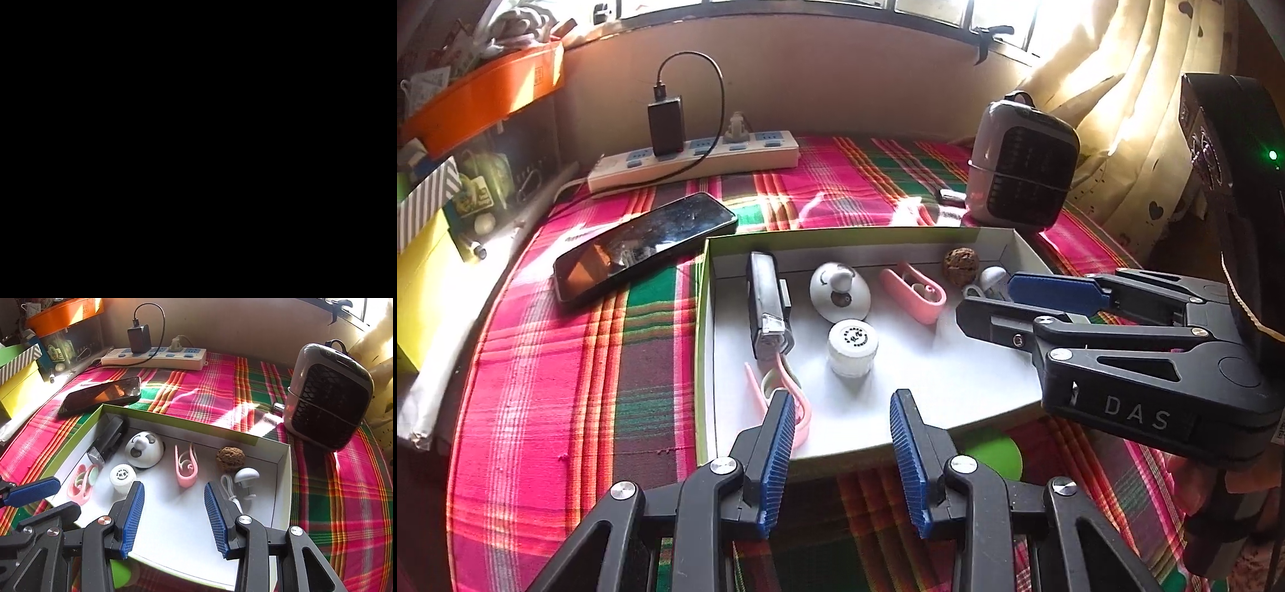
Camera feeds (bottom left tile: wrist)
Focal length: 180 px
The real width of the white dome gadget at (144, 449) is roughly 4.4 cm.
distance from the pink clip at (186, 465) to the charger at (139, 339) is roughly 31.8 cm
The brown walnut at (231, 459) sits 16.6 cm from the camera.
